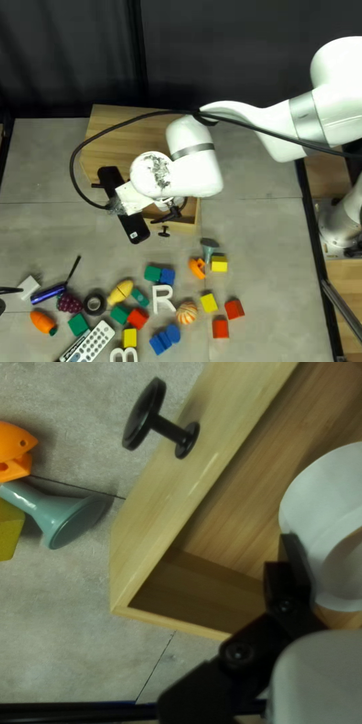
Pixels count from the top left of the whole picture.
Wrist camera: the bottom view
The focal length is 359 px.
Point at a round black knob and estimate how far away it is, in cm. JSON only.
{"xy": [144, 416], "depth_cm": 13.2}
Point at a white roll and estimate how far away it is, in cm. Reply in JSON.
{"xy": [343, 506], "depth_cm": 13.3}
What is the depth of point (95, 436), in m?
0.26
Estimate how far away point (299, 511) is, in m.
0.15
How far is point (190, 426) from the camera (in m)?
0.15
